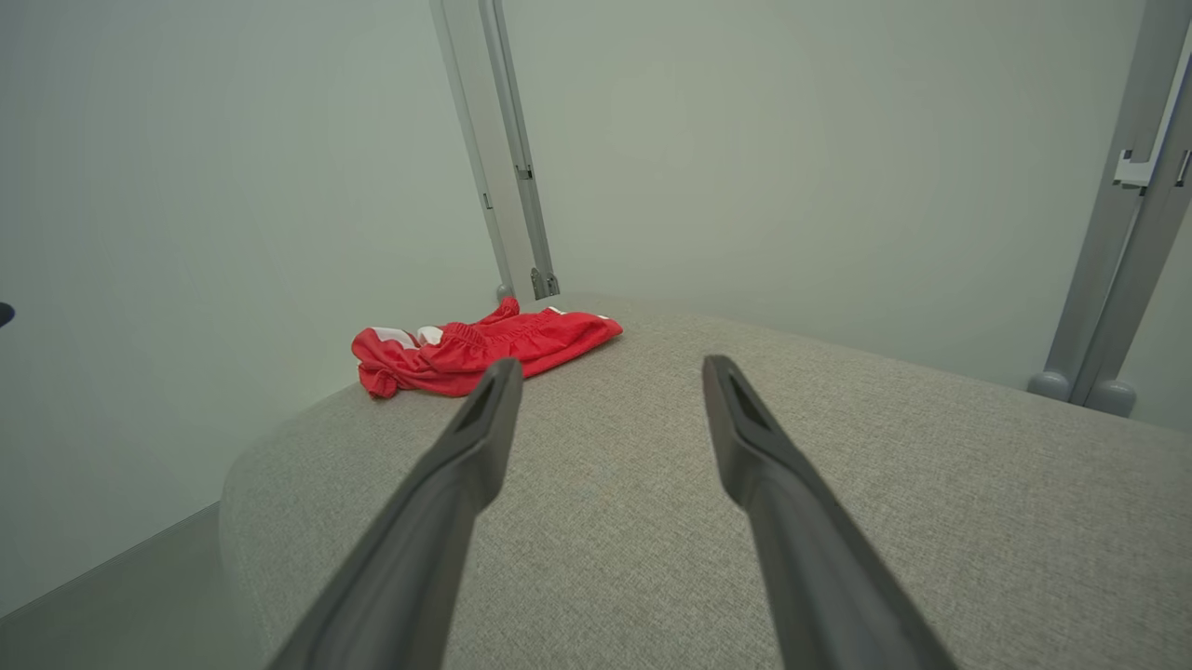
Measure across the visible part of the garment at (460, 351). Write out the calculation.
True span ~ 26.3 cm
Edge pixels: (359, 375), (609, 318)
Span in pixels = sqrt((609 - 359)**2 + (375 - 318)**2) = 256 px
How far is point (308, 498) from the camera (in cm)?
34.4
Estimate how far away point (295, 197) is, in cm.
71.8
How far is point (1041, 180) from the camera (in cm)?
46.3
